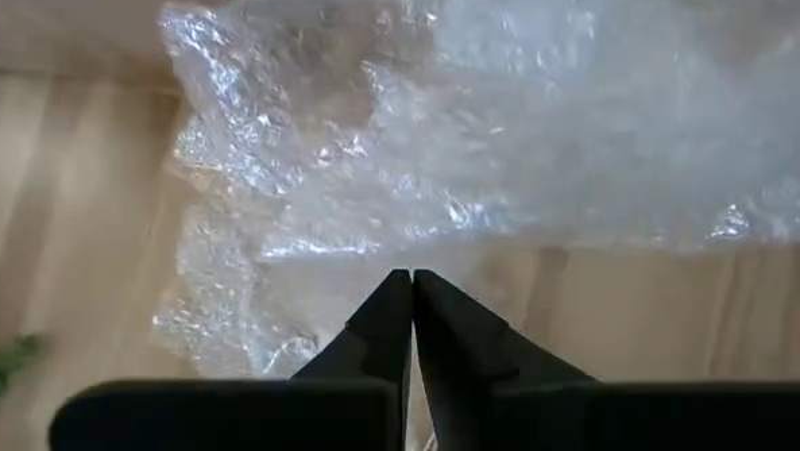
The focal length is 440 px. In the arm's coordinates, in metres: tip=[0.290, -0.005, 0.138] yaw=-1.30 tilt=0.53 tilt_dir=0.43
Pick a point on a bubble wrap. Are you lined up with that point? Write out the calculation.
Bubble wrap: at (447, 107)
Where the gripper would land: (413, 288)
Offset right in the picture ≈ 0.020 m
Offset up in the picture ≈ 0.098 m
Picture right, in the arm's axes = (cos(yaw), sin(yaw)) = (cos(-1.30), sin(-1.30)) = (0.267, -0.964)
Picture up, in the arm's axes = (-sin(yaw), cos(yaw)) = (0.964, 0.267)
Move = offset right * picture right + offset up * picture up = 0.020 * (0.267, -0.964) + 0.098 * (0.964, 0.267) = (0.100, 0.007) m
New position = tip + move = (0.290, -0.005) + (0.100, 0.007) = (0.390, 0.002) m
Distance to move = sqrt(0.100^2 + 0.007^2) = 0.100 m
Lined up (within 0.02 m)? 0.100 >= 0.02, so no
